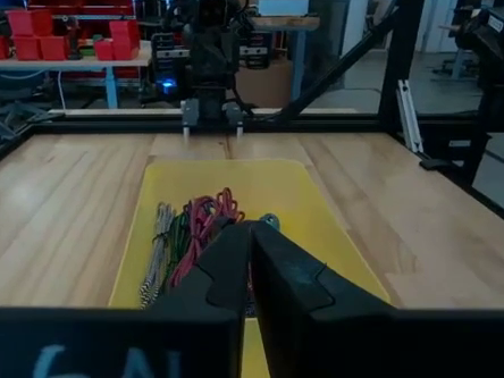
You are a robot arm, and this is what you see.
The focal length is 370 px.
1. Is the yellow tray seen at (271, 185) beyond where the jaws end up after a 40 centimetres advance along their pointing direction?
a) Yes b) No
b)
2. With respect to the gripper, is the yellow tray seen at (271, 185) located on the left or on the right?
a) left b) right
b)
